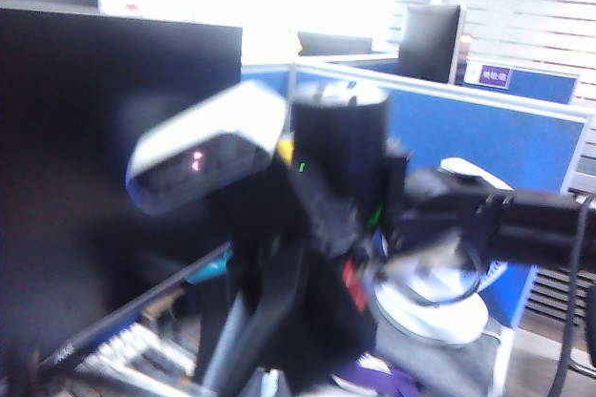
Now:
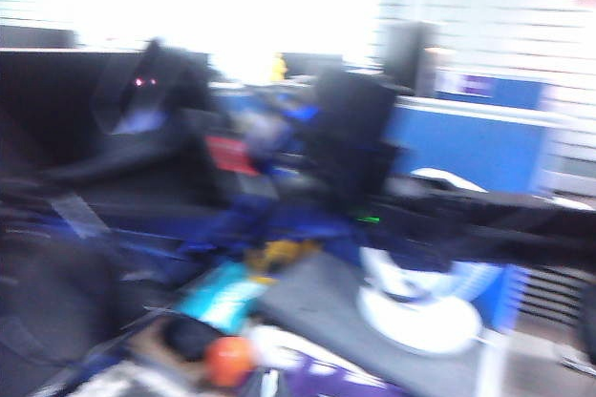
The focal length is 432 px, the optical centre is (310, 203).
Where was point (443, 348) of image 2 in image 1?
[453, 340]
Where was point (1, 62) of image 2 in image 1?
[34, 19]
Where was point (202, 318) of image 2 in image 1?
hidden
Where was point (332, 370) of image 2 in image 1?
hidden
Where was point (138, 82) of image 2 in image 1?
moved
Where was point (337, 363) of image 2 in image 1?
hidden
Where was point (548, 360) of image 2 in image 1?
[552, 359]
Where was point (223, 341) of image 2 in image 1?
hidden
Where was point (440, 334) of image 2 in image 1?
[451, 325]
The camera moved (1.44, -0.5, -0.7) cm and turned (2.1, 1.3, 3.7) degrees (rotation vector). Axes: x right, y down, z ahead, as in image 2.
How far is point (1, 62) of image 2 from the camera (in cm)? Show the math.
Match in image 1: (34, 19)
Lens distortion: small
Without the rotation = (34, 19) rotated by (-2.1, -1.3, -3.7) degrees = (13, 53)
Parallax in x = 13 - 1 = 12 px
Pixels from centre = 13 - 310 = -297 px
Depth = (focal length * move right - pixels from centre * move ahead) / parallax = (432 * 1.44 - (-297) * (-0.7)) / 12 = (622.08 - 207.9) / 12 = 414.18 / 12 = 34.5 cm
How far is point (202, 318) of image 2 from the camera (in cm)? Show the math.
Match in image 1: hidden, so can't triangulate
Depth ~ 80.7 cm
